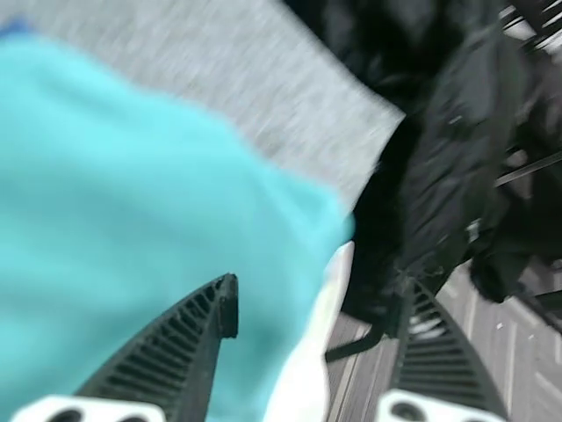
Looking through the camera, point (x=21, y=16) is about 21.8 centimeters away.
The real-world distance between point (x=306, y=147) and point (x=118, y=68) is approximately 13.8 centimeters.
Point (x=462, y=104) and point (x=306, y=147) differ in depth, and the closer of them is point (x=306, y=147).
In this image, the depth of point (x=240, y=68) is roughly 29.4 centimeters.
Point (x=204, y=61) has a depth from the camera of 27.9 centimeters.
